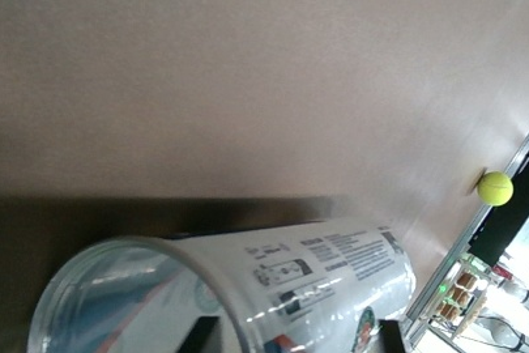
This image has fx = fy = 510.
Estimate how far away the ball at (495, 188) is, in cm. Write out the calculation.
Physical size ~ 6.7 cm
Edges: (495, 171), (495, 205)
Size in pixels = 205 - 171 = 34 px
Distance = focal length * physical size / size in pixels = 510 * 6.7 / 34 = 100.5 cm
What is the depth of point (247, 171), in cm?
20.5
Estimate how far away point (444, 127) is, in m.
0.47
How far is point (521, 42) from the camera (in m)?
0.54
